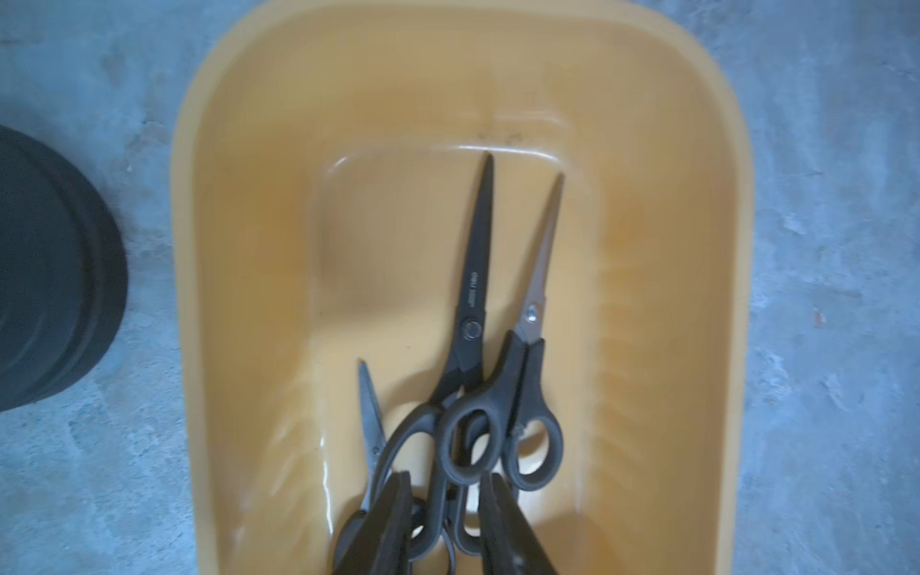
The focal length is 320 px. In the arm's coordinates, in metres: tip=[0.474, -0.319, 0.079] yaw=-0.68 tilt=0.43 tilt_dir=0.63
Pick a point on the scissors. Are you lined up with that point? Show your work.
Scissors: at (506, 398)
Going straight down, the gripper lands at: (439, 410)
Offset right in the picture ≈ 0.030 m
Offset up in the picture ≈ 0.005 m
Picture right, in the arm's axes = (cos(yaw), sin(yaw)) = (cos(-0.68), sin(-0.68)) = (0.778, -0.629)
Picture up, in the arm's axes = (-sin(yaw), cos(yaw)) = (0.629, 0.778)
Move = offset right × picture right + offset up × picture up = 0.030 × (0.778, -0.629) + 0.005 × (0.629, 0.778) = (0.026, -0.015) m
Target = tip + move = (0.474, -0.319) + (0.026, -0.015) = (0.500, -0.334) m
Distance to move = √(0.026² + (-0.015)²) = 0.030 m
Lined up (within 0.02 m)? 0.030 ≥ 0.02, so no
